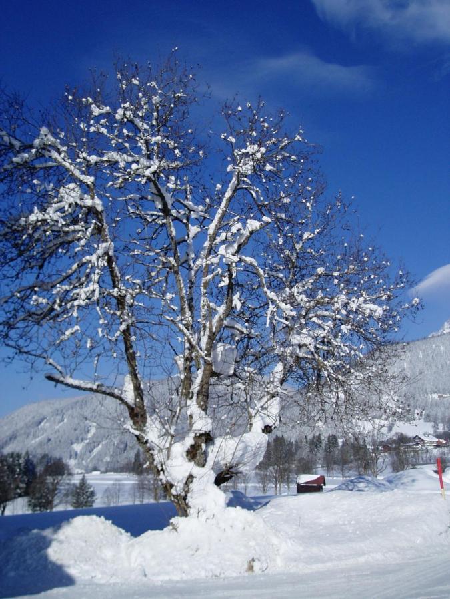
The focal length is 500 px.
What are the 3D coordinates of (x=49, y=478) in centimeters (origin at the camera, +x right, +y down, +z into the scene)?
(-2529, 2572, 7219)

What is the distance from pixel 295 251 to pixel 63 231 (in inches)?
187

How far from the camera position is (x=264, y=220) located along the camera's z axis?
884 cm

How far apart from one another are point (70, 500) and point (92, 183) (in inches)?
2955

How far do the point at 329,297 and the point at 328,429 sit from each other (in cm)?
325

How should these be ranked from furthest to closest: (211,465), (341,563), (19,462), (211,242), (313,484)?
(19,462)
(313,484)
(211,242)
(211,465)
(341,563)

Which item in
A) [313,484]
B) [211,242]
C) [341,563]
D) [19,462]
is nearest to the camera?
[341,563]

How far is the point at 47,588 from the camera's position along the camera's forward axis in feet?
19.2

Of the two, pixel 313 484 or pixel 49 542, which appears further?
pixel 313 484

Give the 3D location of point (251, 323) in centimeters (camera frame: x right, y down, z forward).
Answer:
(54, 48, 1027)

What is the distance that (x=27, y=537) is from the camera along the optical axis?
7.05 m

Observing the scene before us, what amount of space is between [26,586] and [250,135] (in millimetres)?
7985

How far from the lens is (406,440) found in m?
25.7

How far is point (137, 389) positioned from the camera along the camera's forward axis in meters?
8.12

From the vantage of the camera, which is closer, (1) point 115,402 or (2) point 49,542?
(2) point 49,542

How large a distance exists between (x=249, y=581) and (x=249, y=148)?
704 centimetres

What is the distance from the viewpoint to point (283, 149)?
9.84 m

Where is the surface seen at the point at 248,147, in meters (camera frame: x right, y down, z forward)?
(0.44, -2.84, 9.37)

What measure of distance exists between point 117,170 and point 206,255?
2.24 metres

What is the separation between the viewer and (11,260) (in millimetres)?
7699

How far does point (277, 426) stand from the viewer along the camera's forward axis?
9383 mm

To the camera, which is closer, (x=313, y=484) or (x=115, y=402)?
(x=115, y=402)

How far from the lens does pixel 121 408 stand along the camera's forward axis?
8484 millimetres
